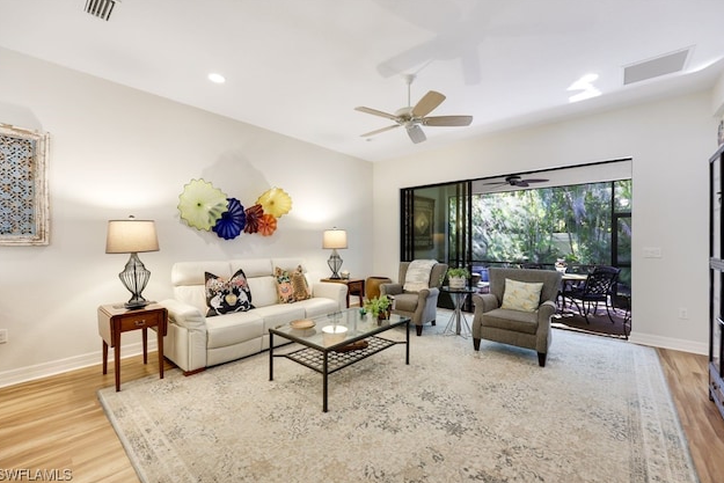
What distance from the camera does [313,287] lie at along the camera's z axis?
14.3 ft

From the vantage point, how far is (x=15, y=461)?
1770 mm

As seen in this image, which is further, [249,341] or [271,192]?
[271,192]

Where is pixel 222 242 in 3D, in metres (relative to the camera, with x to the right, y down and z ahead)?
(-1.79, 0.01, 4.07)

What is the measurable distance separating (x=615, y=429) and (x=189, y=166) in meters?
4.57

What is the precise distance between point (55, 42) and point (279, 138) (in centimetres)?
248

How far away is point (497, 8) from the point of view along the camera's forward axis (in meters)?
2.20

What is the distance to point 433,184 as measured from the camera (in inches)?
221

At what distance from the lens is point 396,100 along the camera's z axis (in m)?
3.60

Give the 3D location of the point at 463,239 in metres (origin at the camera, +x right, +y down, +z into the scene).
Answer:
(1.73, -0.04, 5.36)

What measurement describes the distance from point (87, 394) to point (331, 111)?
3.65m

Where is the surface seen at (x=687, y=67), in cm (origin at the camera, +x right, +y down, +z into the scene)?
(304, -162, 295)

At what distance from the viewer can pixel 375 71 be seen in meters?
3.00

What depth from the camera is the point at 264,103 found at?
372 centimetres

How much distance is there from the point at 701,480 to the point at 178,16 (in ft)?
13.9

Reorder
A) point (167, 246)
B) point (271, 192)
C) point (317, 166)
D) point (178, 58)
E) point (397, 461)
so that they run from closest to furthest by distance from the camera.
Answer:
point (397, 461)
point (178, 58)
point (167, 246)
point (271, 192)
point (317, 166)

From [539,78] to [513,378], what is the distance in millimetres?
2872

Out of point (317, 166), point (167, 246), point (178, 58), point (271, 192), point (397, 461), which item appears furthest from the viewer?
point (317, 166)

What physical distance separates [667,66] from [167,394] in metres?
5.21

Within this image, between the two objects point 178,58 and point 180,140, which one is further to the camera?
point 180,140

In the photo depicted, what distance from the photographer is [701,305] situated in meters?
3.43

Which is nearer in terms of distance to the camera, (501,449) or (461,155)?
(501,449)

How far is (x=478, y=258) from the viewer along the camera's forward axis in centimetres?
745
